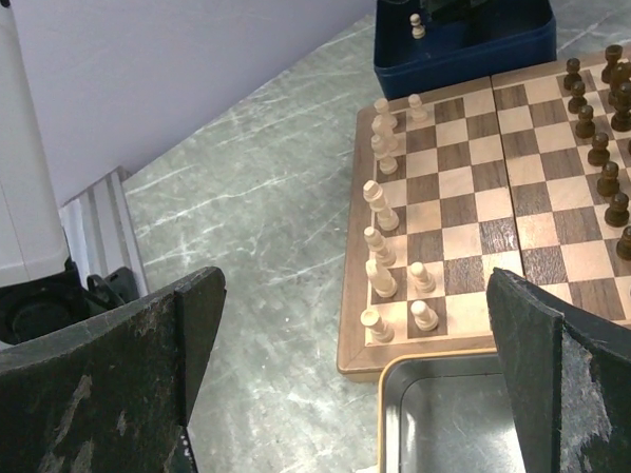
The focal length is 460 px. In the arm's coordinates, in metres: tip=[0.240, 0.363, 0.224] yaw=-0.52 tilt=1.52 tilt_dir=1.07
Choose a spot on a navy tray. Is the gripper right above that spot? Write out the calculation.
Navy tray: at (464, 51)
Spot straight below the gripper: (463, 430)
Offset right in the picture: about 0.050 m
Offset up in the picture: about 0.328 m
Picture right, in the arm's axes = (cos(yaw), sin(yaw)) = (cos(-0.52), sin(-0.52)) = (0.868, -0.497)
Picture up, in the arm's axes = (-sin(yaw), cos(yaw)) = (0.497, 0.868)
Move = offset right * picture right + offset up * picture up = 0.050 * (0.868, -0.497) + 0.328 * (0.497, 0.868) = (0.206, 0.260) m
Goal = tip + move = (0.240, 0.363) + (0.206, 0.260) = (0.446, 0.623) m
Length of the move = sqrt(0.206^2 + 0.260^2) = 0.332 m
Lined up (within 0.02 m)? 0.332 >= 0.02, so no
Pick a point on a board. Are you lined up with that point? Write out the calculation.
Board: at (490, 188)
Spot straight below the gripper: (463, 430)
Offset right in the picture: about 0.048 m
Offset up in the picture: about 0.181 m
Picture right, in the arm's axes = (cos(yaw), sin(yaw)) = (cos(-0.52), sin(-0.52)) = (0.868, -0.497)
Picture up, in the arm's axes = (-sin(yaw), cos(yaw)) = (0.497, 0.868)
Move = offset right * picture right + offset up * picture up = 0.048 * (0.868, -0.497) + 0.181 * (0.497, 0.868) = (0.132, 0.133) m
Goal = tip + move = (0.240, 0.363) + (0.132, 0.133) = (0.372, 0.496) m
Length of the move = sqrt(0.132^2 + 0.133^2) = 0.187 m
Lined up (within 0.02 m)? 0.187 >= 0.02, so no
